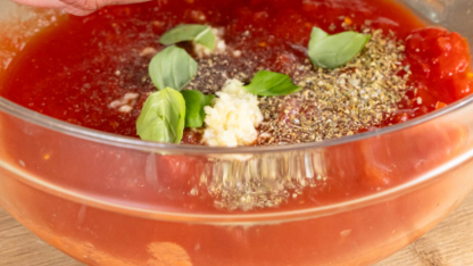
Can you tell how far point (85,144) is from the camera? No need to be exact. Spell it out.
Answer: Forty-three centimetres
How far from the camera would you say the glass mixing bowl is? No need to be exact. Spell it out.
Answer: Forty-three centimetres
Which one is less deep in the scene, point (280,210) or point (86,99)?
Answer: Point (280,210)
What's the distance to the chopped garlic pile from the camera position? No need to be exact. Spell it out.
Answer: Forty-nine centimetres
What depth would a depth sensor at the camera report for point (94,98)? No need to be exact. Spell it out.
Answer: Fifty-three centimetres
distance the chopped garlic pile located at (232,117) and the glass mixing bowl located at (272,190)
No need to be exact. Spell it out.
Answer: Seven centimetres
